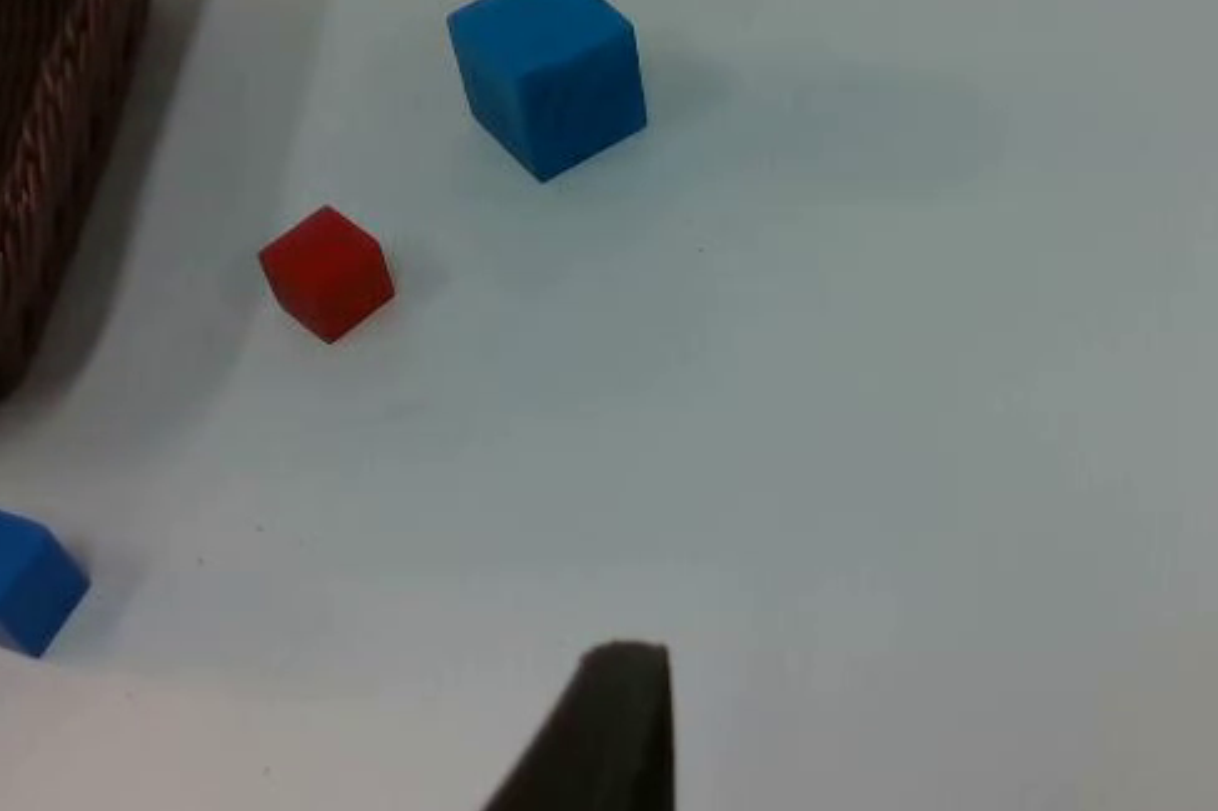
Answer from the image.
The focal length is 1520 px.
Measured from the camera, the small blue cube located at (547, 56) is 52.6 centimetres away.
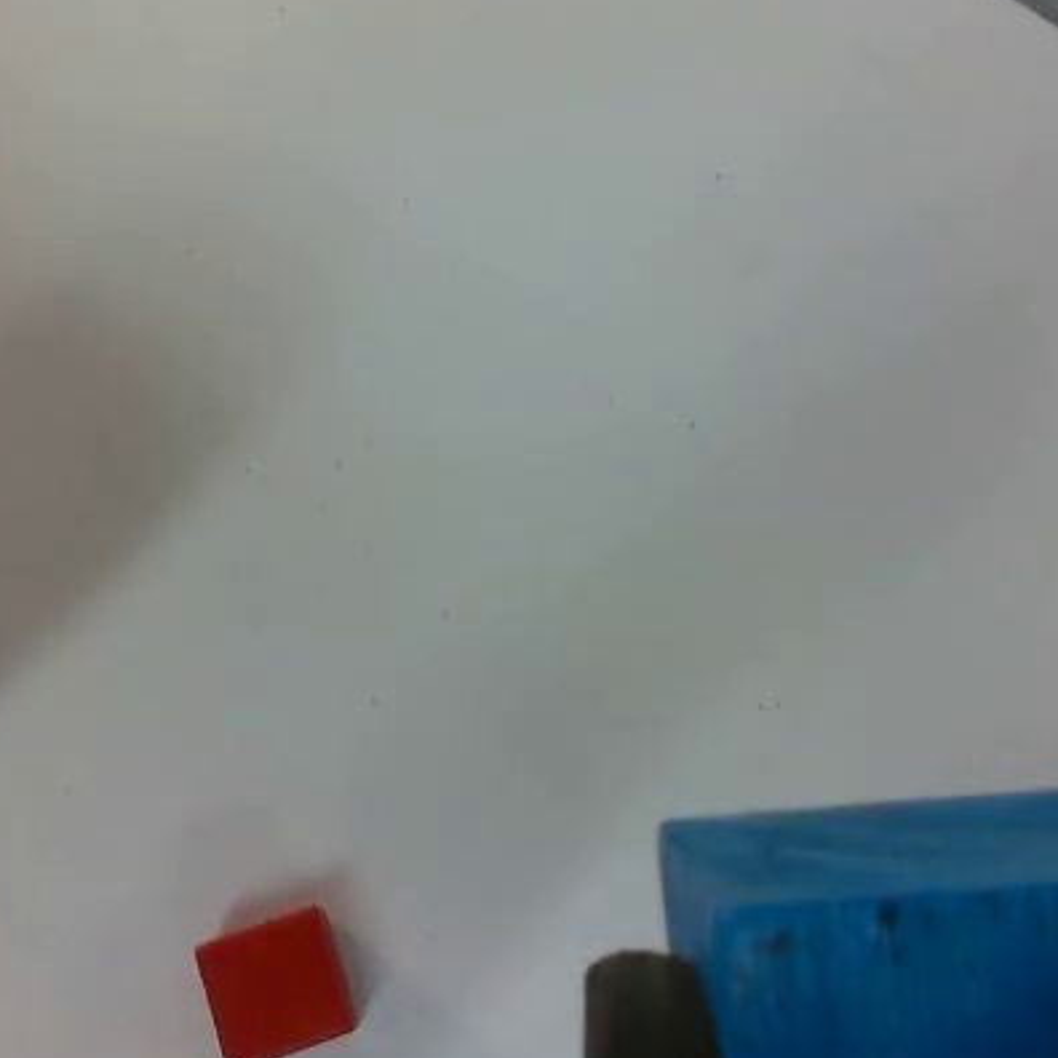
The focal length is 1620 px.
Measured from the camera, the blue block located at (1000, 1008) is 9.8 centimetres away.
